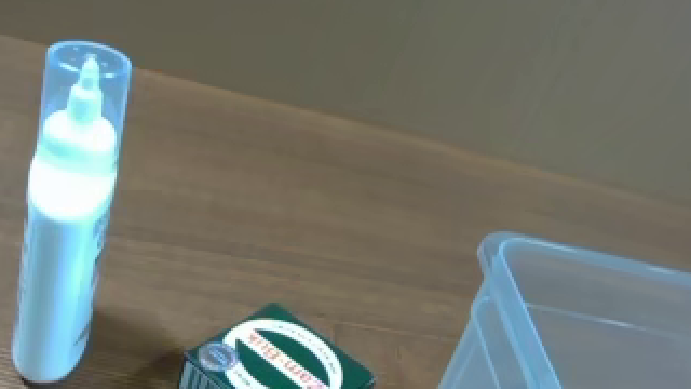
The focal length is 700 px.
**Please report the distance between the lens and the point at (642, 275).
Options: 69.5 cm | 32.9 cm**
32.9 cm

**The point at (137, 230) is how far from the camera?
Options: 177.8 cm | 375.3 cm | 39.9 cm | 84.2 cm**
39.9 cm

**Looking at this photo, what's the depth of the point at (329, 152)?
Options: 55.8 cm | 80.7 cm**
55.8 cm

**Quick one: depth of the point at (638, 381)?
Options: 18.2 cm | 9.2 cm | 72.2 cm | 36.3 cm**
36.3 cm

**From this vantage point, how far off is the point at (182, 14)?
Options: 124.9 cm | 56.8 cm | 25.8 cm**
56.8 cm

